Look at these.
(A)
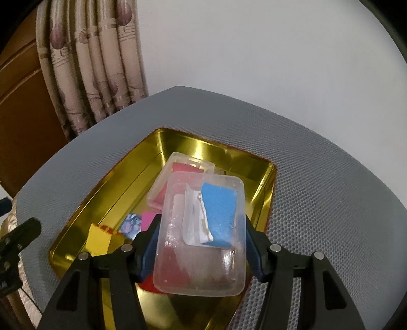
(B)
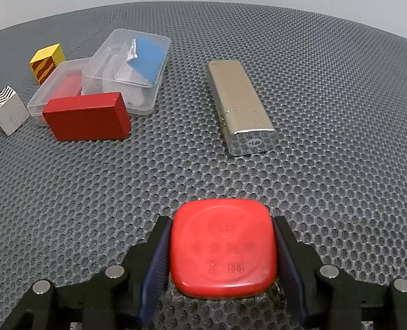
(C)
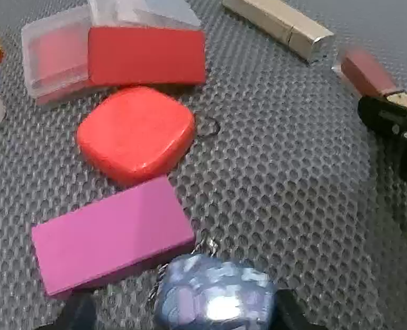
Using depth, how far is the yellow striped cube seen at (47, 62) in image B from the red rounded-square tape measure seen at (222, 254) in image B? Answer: 25.9 cm.
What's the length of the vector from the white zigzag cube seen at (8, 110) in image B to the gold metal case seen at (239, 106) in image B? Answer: 20.1 cm.
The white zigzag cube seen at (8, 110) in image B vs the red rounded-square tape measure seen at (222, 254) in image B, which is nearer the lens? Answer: The red rounded-square tape measure.
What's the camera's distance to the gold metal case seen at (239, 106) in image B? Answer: 16.1 cm.
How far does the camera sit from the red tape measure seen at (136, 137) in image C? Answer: 14.5 cm.
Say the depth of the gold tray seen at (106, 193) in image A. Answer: 18.5 cm.
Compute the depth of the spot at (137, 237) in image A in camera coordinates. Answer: 8.6 cm.
